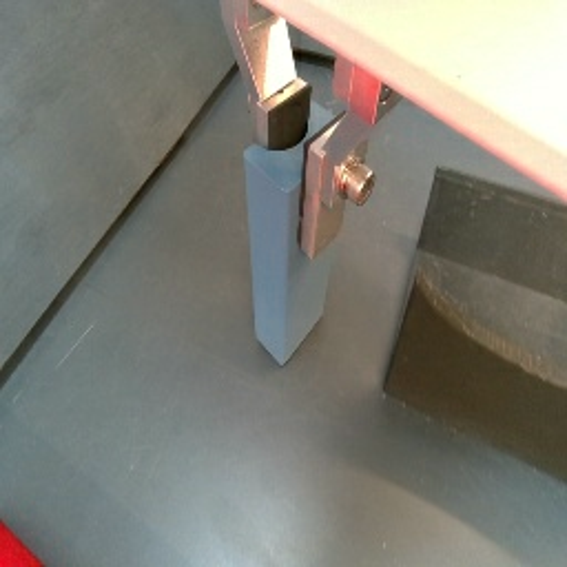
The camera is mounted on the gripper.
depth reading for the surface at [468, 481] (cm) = 16.6
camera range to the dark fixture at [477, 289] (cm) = 20.5
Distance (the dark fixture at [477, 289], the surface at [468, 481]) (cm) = 8.4
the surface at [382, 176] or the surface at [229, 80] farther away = surface at [229, 80]
